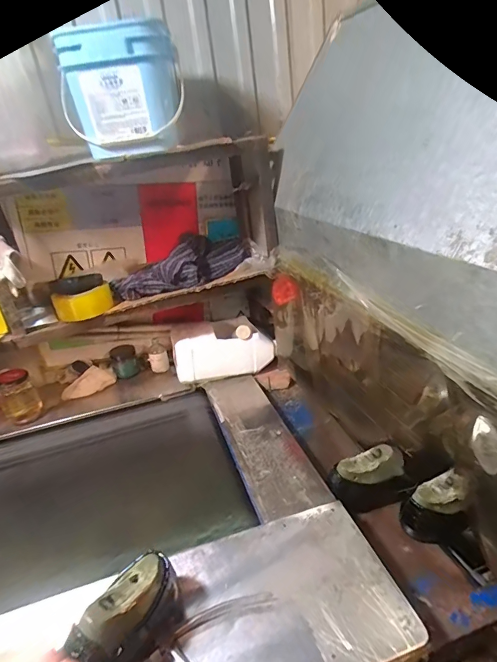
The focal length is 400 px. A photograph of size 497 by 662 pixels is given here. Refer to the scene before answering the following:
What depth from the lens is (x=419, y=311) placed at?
54.9 centimetres

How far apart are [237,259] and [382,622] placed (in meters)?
0.853

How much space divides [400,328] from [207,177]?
2.536 ft

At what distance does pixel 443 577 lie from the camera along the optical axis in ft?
2.081

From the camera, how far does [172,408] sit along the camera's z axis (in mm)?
1041

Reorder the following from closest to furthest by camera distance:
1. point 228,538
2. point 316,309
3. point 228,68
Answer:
point 228,538 → point 316,309 → point 228,68

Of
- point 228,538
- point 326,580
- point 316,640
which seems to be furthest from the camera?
point 228,538

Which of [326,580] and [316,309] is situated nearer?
[326,580]

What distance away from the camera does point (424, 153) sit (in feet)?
1.708

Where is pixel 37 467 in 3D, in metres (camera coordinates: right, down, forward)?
(-0.476, 0.310, 0.905)

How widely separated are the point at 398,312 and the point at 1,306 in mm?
762

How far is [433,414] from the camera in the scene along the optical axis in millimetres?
729

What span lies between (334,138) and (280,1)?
1.892 ft

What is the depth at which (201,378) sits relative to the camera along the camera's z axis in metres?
1.083

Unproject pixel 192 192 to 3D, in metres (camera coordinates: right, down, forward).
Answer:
(-0.163, -0.402, 1.158)

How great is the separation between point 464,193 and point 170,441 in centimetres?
77.3

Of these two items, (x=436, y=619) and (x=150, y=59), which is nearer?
(x=436, y=619)

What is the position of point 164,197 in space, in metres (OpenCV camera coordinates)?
(-0.242, -0.385, 1.156)

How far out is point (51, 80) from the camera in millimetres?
1095

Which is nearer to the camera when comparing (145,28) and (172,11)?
(145,28)

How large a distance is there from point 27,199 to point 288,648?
1.006 metres

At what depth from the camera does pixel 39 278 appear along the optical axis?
116.8 cm

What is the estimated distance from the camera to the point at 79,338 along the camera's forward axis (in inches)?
45.44
